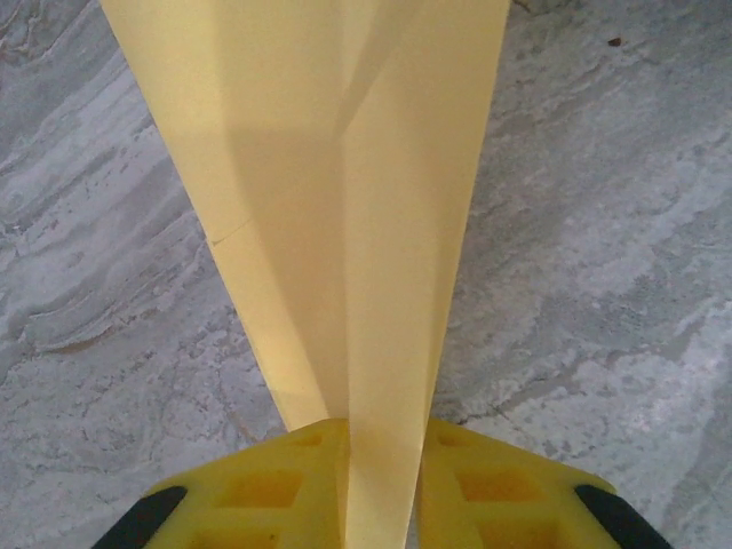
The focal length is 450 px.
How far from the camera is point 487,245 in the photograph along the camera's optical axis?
94 millimetres

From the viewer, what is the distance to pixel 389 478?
8.7 centimetres

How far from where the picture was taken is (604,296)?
8.8 cm

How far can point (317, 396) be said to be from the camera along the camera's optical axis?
102mm

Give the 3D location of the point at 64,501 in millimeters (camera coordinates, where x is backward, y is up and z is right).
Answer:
(-127, -65, -88)

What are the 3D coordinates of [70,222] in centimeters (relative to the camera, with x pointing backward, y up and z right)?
(-12.3, 1.5, -8.3)

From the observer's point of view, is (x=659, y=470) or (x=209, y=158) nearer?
(x=659, y=470)

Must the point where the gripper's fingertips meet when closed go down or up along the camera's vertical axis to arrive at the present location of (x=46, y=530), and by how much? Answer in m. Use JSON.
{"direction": "down", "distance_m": 0.039}

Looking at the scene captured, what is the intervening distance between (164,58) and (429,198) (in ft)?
0.252

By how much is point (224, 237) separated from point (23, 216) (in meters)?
0.067

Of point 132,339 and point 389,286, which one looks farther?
point 132,339

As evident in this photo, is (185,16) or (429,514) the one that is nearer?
(429,514)

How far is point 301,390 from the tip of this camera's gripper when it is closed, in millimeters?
22

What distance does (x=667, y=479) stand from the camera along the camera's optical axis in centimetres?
8.6

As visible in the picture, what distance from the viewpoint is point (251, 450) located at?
0.249ft

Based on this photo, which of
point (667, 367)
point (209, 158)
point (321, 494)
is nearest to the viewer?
point (321, 494)

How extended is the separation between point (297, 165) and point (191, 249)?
0.037 meters

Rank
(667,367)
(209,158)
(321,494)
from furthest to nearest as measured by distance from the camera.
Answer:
1. (209,158)
2. (667,367)
3. (321,494)

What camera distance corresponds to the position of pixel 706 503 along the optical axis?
85 millimetres

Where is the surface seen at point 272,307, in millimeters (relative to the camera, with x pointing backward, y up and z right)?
(-105, -7, -23)

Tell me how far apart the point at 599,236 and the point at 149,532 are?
0.089 m

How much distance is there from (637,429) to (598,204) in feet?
0.148

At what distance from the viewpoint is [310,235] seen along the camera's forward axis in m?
0.100

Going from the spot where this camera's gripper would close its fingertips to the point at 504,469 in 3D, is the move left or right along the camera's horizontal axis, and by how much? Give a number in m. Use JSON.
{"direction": "right", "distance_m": 0.020}

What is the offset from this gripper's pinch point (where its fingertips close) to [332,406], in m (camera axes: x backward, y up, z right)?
(-0.008, 0.005, -0.010)

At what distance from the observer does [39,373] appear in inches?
5.02

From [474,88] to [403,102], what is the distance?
0.014 metres
